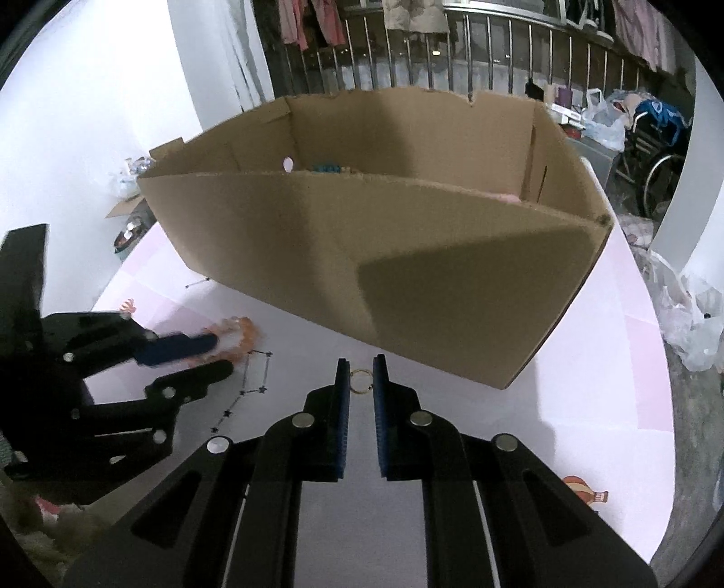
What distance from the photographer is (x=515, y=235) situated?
0.225 feet

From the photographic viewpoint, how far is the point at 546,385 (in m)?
0.134

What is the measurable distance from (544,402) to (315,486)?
13.6 centimetres

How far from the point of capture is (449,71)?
56.84 inches

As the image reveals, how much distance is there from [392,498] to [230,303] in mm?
185

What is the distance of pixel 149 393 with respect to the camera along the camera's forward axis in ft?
0.381

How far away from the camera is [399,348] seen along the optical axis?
0.157 m

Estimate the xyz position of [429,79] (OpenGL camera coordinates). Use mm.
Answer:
(515, 1634, -1552)

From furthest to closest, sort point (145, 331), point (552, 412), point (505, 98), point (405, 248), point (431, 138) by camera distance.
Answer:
point (431, 138) > point (505, 98) > point (145, 331) > point (552, 412) > point (405, 248)

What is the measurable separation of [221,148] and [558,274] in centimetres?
30.0

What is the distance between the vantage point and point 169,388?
4.91 inches

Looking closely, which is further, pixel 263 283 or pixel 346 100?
pixel 346 100

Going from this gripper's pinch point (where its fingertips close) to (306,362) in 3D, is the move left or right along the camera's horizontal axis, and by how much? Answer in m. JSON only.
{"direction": "left", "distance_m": 0.035}

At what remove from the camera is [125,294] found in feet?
0.809

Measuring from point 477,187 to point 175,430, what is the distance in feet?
1.149

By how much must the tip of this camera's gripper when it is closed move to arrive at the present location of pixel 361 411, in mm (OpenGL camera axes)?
(0, -26, -17)

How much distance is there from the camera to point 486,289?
0.296ft

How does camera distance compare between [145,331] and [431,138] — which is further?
[431,138]

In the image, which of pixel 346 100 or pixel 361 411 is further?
pixel 346 100

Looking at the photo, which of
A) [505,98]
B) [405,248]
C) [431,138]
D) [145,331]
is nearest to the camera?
[405,248]

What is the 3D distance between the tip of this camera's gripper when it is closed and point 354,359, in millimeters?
39

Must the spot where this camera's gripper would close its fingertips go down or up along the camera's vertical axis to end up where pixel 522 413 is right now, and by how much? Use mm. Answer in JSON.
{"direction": "down", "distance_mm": 27}

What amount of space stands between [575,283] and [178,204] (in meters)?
0.215

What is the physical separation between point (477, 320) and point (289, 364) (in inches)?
4.63

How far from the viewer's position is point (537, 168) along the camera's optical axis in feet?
0.596

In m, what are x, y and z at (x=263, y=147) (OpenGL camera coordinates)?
(-0.115, 0.180, -0.282)

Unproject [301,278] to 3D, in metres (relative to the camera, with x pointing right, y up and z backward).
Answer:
(-0.032, 0.011, -0.147)
